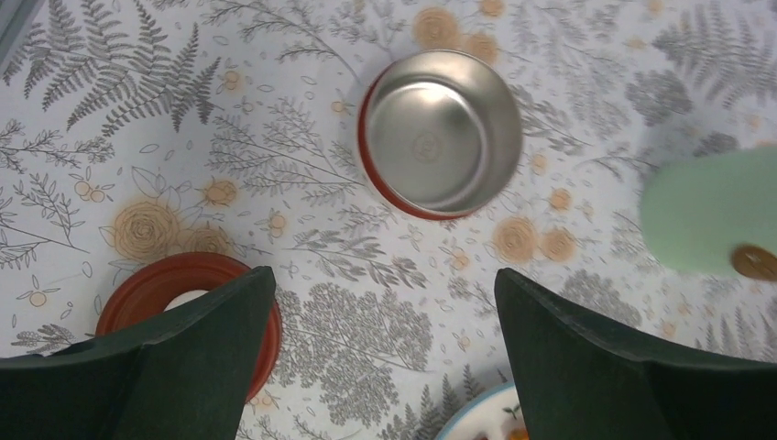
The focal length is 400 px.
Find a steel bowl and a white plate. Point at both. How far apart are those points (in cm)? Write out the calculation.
Steel bowl: at (441, 133), depth ≈ 30.7 cm
White plate: at (489, 417), depth ≈ 31.1 cm
Difference across the image ≈ 22.8 cm
Depth difference = 31.1 - 30.7 = 0.4 cm
Distance = sqrt(difference across the image^2 + depth difference^2) = sqrt(22.8^2 + 0.4^2) = 22.8 cm
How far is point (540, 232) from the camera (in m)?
0.334
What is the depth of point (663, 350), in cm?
7.2
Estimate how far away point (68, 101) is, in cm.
26.0
